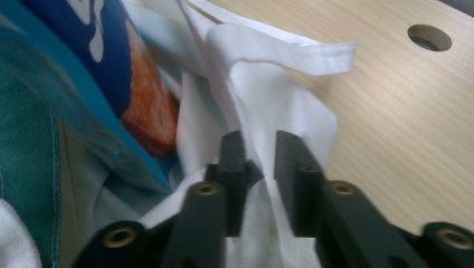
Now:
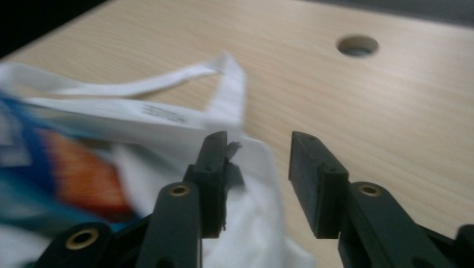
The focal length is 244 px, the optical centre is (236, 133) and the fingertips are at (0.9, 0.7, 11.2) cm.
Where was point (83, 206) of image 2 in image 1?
[138, 132]
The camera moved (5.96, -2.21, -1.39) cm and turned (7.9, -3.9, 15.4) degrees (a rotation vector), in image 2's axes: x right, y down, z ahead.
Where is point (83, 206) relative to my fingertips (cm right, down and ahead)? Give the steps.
Same point in image 1: (138, 132)
Lens distortion: small
Without the rotation = (138, 132) rotated by (-7.9, 3.9, -15.4) degrees = (163, 189)
Shift in x = 163 − 83 = 80 px
Pixels from centre = 163 − 236 = -73 px
Depth = (focal length × move right − pixels from centre × move ahead) / shift = (244 × 5.96 − (-73) × (-1.39)) / 80 = (1454.24 − 101.47) / 80 = 1352.77 / 80 = 16.9 cm
Right of the camera = (x − centre x) × depth / focal length = (83 − 236) × 16.9 / 244 = -10.6 cm
Down from the camera = (y − centre y) × depth / focal length = (206 − 133) × 16.9 / 244 = 5.1 cm
From the fingertips = (right, down, depth) − fingertips = (-10.6, 5.1, 16.9) − (0.9, 0.7, 11.2) = (-11.5, 4.4, 5.7) cm
Between the fingers? no
